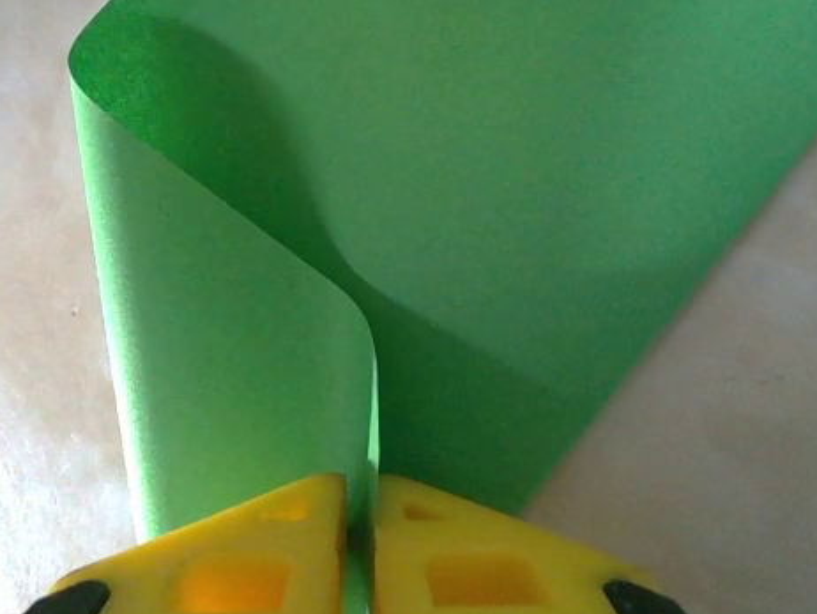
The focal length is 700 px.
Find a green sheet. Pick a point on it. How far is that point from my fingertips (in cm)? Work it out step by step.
Where the fingertips would meet: pixel (358, 509), depth ≈ 9.3 cm
Green sheet: pixel (485, 145), depth ≈ 9.1 cm
Forward = object depth − fingertip depth = 9.1 − 9.3 = -0.2 cm
Right of the fingertips ≈ 1.6 cm
Down from the fingertips ≈ -4.8 cm
Distance = √(forward² + right² + down²) = √((-0.2)² + 1.6² + (-4.8)²) = 5.1 cm
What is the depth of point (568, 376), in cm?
8.7
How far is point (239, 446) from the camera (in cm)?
10.7
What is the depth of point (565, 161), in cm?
8.6
